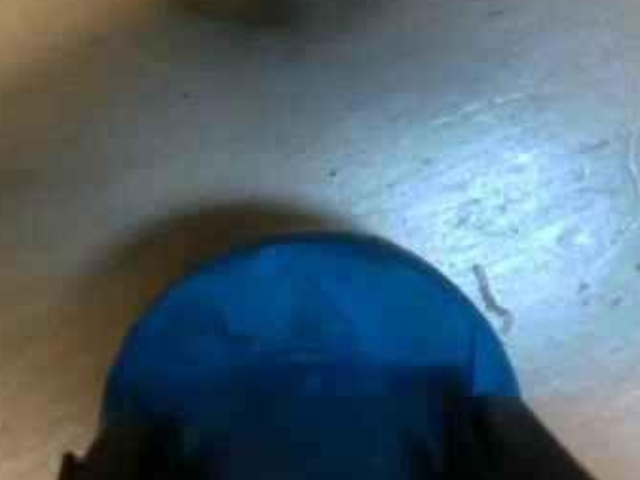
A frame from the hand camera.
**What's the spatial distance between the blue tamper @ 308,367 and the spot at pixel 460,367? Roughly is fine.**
~17 millimetres

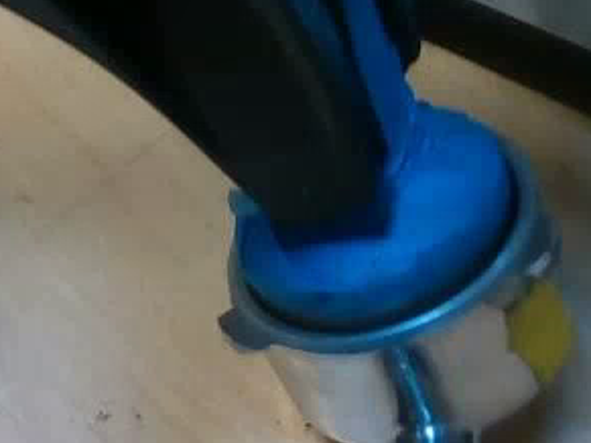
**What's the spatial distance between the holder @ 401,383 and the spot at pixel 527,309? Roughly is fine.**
~25 millimetres

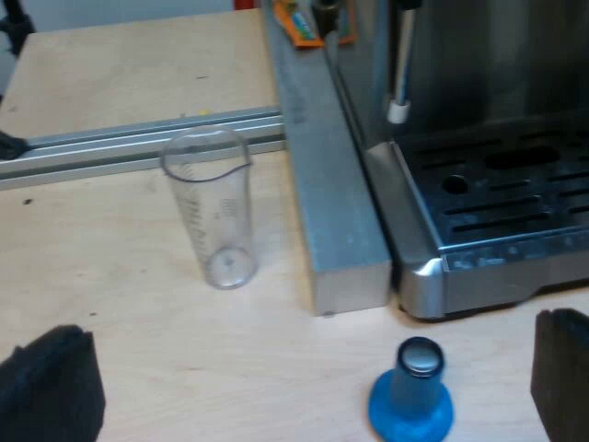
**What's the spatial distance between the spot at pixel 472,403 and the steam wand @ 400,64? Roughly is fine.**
~221 millimetres

